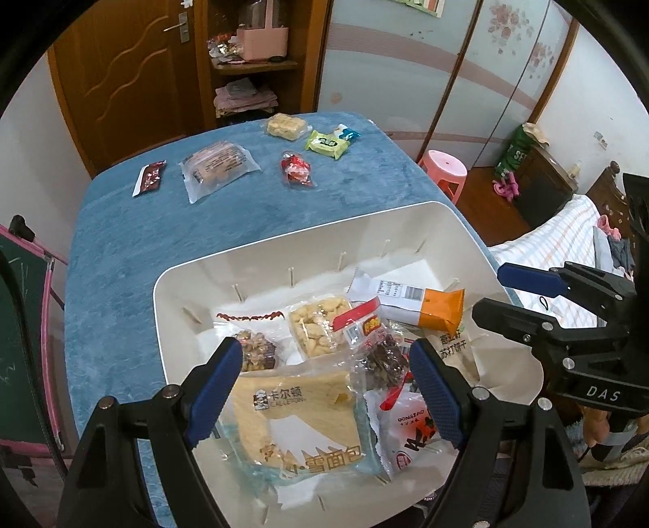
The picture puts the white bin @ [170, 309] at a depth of 0.190 meters.
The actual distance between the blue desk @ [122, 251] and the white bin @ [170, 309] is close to 0.186 meters.
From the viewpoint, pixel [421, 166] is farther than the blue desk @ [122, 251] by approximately 0.991 meters.
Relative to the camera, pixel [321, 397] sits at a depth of 0.176 meters.
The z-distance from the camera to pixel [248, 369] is 0.203 meters.
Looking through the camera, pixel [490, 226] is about 1.424 meters away.
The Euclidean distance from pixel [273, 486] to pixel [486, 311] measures 0.234 meters.
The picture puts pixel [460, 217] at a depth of 0.385 meters.
